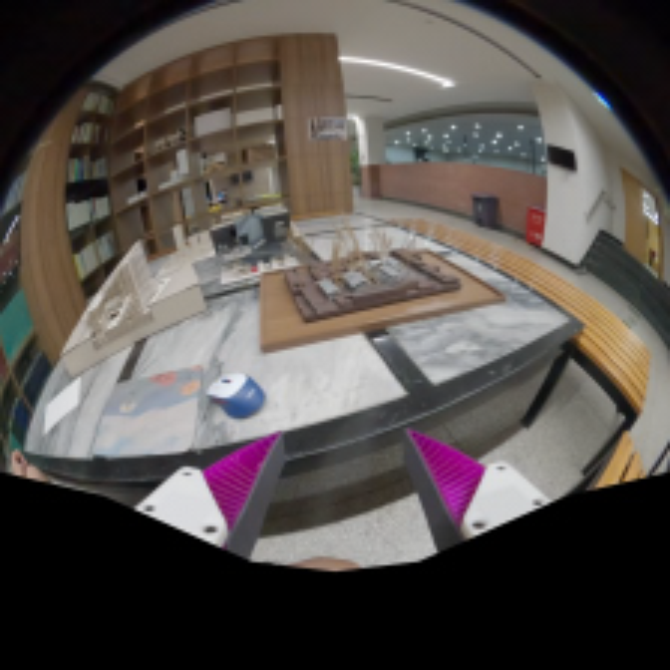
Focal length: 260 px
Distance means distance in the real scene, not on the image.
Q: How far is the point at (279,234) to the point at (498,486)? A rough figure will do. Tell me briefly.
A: Just about 87 centimetres.
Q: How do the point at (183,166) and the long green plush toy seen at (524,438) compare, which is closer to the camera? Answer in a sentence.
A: I can't answer that: there isn't a long green plush toy in the photo.
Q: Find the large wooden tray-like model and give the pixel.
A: (360,285)
